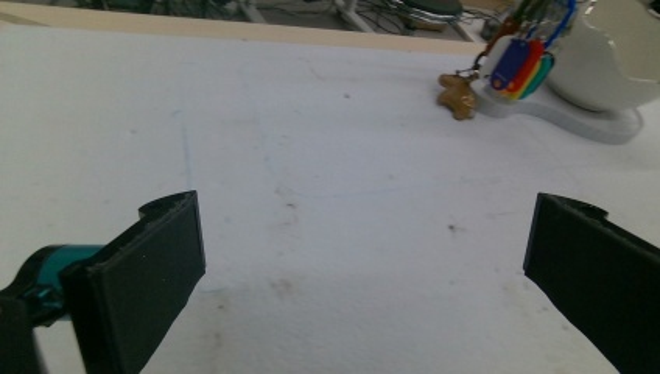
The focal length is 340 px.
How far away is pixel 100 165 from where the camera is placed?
0.671 ft

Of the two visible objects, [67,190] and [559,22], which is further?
[559,22]

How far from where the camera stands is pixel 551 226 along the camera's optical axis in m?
0.086

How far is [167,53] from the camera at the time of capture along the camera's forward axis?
291 mm

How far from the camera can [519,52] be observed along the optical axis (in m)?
0.292

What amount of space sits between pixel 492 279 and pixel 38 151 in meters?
0.292

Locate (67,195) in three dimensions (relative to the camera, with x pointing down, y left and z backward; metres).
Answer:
(0.005, 0.147, -0.188)

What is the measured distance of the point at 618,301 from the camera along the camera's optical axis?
6.8cm

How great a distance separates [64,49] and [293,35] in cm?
22.1

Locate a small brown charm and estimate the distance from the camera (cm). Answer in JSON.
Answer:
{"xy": [456, 95], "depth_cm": 34.2}

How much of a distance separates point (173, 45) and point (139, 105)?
8.7cm

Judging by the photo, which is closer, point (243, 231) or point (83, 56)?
point (243, 231)

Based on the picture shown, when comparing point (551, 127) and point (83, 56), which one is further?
point (551, 127)

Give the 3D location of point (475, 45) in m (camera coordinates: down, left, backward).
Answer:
(-0.220, -0.226, -0.524)

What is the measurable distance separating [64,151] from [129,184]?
0.048 m

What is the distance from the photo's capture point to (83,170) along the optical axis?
0.200 m

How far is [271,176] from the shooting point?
0.755 ft

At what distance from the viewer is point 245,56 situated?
31.7 centimetres
